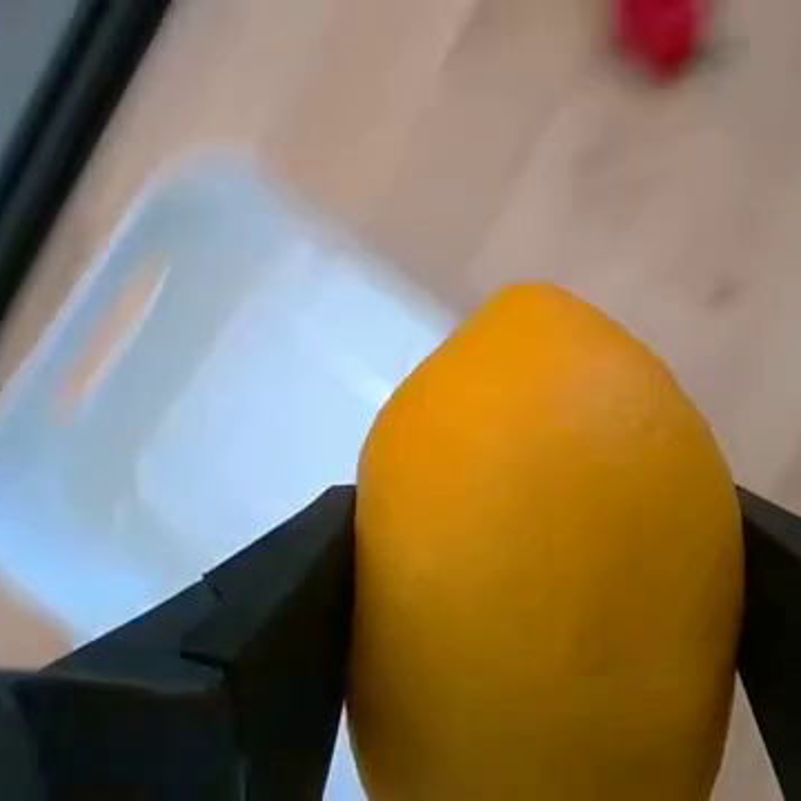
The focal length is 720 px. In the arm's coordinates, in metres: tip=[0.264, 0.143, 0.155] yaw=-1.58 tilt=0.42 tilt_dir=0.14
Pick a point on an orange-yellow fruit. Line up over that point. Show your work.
Orange-yellow fruit: pixel (546, 555)
Going straight down, the gripper lands at: (537, 534)
Gap right in the picture ≈ 0.001 m
Gap up in the picture ≈ 0.001 m
Picture right, in the arm's axes = (cos(yaw), sin(yaw)) = (cos(-1.58), sin(-1.58)) = (-0.009, -1.000)
Picture up, in the arm's axes = (-sin(yaw), cos(yaw)) = (1.000, -0.009)
Move = gap right * picture right + gap up * picture up = 0.001 * (-0.009, -1.000) + 0.001 * (1.000, -0.009) = (0.001, -0.001) m
New position = tip + move = (0.264, 0.143) + (0.001, -0.001) = (0.265, 0.142) m
Length of the move = sqrt(0.001^2 + (-0.001)^2) = 0.001 m
Lined up to begin with (within 0.02 m)? 0.001 < 0.02, so yes
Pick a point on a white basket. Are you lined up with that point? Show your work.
White basket: pixel (176, 423)
Going straight down, the gripper lands at: (537, 534)
Gap right in the picture ≈ -0.134 m
Gap up in the picture ≈ 0.024 m
Picture right, in the arm's axes = (cos(yaw), sin(yaw)) = (cos(-1.58), sin(-1.58)) = (-0.009, -1.000)
Picture up, in the arm's axes = (-sin(yaw), cos(yaw)) = (1.000, -0.009)
Move = gap right * picture right + gap up * picture up = -0.134 * (-0.009, -1.000) + 0.024 * (1.000, -0.009) = (0.025, 0.134) m
New position = tip + move = (0.264, 0.143) + (0.025, 0.134) = (0.289, 0.277) m
Length of the move = sqrt(0.025^2 + 0.134^2) = 0.136 m
Lined up (within 0.02 m)? 0.136 >= 0.02, so no
